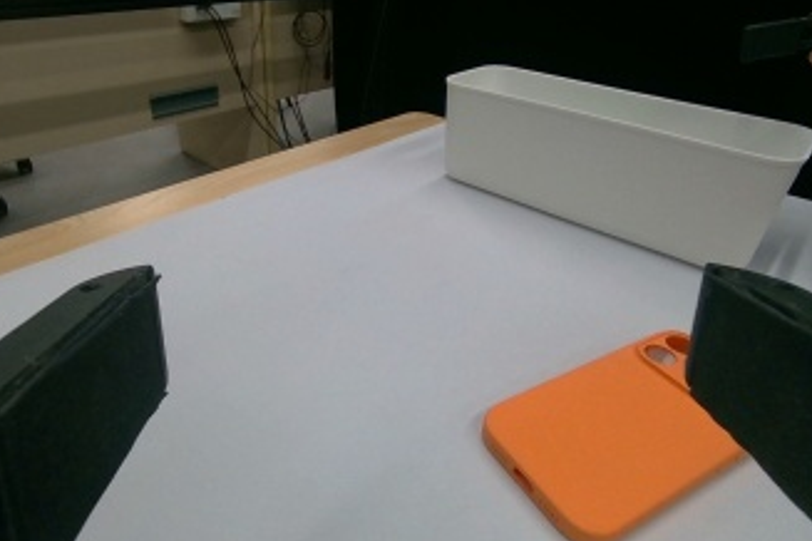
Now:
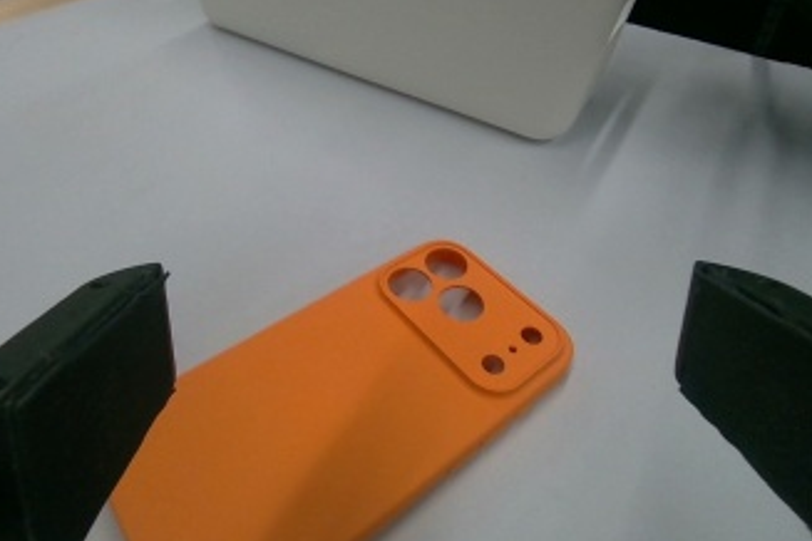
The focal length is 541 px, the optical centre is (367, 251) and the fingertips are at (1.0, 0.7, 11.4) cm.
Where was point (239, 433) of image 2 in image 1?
[572, 429]
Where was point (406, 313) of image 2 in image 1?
[666, 373]
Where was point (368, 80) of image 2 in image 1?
[579, 223]
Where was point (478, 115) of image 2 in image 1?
[670, 252]
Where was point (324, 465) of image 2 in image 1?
[634, 454]
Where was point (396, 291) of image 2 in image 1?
[653, 358]
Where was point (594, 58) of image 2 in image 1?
[767, 216]
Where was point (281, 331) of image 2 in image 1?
[582, 374]
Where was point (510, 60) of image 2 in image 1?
[701, 214]
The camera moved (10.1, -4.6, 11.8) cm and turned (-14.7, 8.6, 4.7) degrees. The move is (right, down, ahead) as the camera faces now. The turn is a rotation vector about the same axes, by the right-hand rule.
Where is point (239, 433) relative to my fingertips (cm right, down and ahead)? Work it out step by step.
Same point in image 1: (572, 429)
Lens distortion: small
With the camera's turn undone = (572, 429) rotated by (14.7, -8.6, -4.7) degrees = (484, 267)
Disparity in x = 484 - 239 = 245 px
Pixels from centre = 484 - 367 = 117 px
Depth = (focal length * move right - pixels from centre * move ahead) / disparity = (541 * 10.1 - 117 * 11.8) / 245 = (5464.1 - 1380.6) / 245 = 4083.5 / 245 = 16.7 cm
Right of the camera = (x - centre x) * depth / focal length = (239 - 367) * 16.7 / 541 = -4.0 cm
Down from the camera = (y - centre y) * depth / focal length = (433 - 251) * 16.7 / 541 = 5.6 cm
Offset = (right, down, depth) - fingertips = (-4.0, 5.6, 16.7) - (1.0, 0.7, 11.4) = (-5.0, 4.9, 5.3) cm
Between the fingers? no
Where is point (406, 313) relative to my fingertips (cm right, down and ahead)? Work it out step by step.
Same point in image 1: (666, 373)
Lens distortion: small
With the camera's turn undone = (666, 373) rotated by (14.7, -8.6, -4.7) degrees = (566, 209)
Disparity in x = 566 - 406 = 160 px
Pixels from centre = 566 - 367 = 199 px
Depth = (focal length * move right - pixels from centre * move ahead) / disparity = (541 * 10.1 - 199 * 11.8) / 160 = (5464.1 - 2348.2) / 160 = 3115.9 / 160 = 19.5 cm
Right of the camera = (x - centre x) * depth / focal length = (406 - 367) * 19.5 / 541 = 1.4 cm
Down from the camera = (y - centre y) * depth / focal length = (313 - 251) * 19.5 / 541 = 2.2 cm
Offset = (right, down, depth) - fingertips = (1.4, 2.2, 19.5) - (1.0, 0.7, 11.4) = (0.4, 1.5, 8.1) cm
Between the fingers? no
